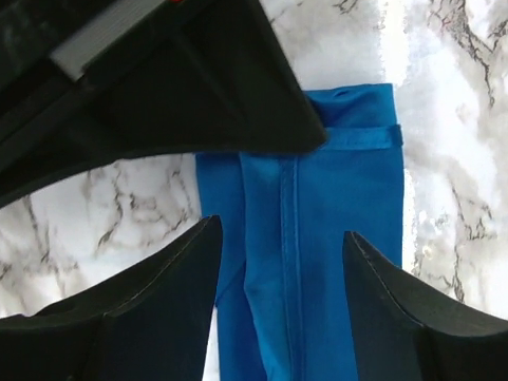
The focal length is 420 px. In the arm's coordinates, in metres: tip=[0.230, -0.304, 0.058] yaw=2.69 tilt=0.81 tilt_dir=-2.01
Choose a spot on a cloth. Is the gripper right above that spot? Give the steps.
Cloth: pixel (286, 208)
Where the gripper would land: (282, 226)
Gap right in the image ≈ 0.003 m
Gap up in the image ≈ 0.008 m
Image right, in the arm's axes = (cos(yaw), sin(yaw)) = (cos(2.69), sin(2.69)) = (-0.900, 0.436)
Image up, in the arm's axes = (-sin(yaw), cos(yaw)) = (-0.436, -0.900)
Move = gap right · image right + gap up · image up = 0.003 · (-0.900, 0.436) + 0.008 · (-0.436, -0.900) = (-0.006, -0.006) m
New position = tip + move = (0.230, -0.304) + (-0.006, -0.006) = (0.224, -0.310) m
Length of the move = √((-0.006)² + (-0.006)²) = 0.008 m
Lined up (within 0.02 m)? 0.008 < 0.02, so yes
